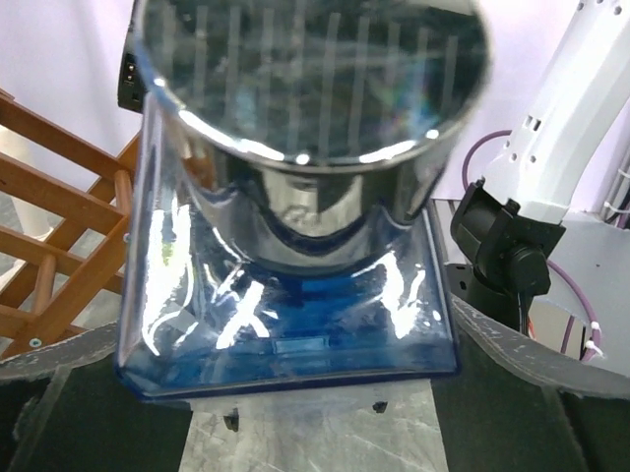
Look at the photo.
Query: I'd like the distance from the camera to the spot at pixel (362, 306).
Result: 2.8 inches.
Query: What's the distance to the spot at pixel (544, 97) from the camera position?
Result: 12.4 inches.
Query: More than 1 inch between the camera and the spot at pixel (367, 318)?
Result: Yes.
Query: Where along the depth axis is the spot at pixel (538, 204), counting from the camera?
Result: 12.9 inches.
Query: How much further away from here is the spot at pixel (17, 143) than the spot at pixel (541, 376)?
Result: 14.8 inches.
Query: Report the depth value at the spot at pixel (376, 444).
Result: 13.0 inches.
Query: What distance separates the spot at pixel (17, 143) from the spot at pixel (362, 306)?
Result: 19.6 inches.
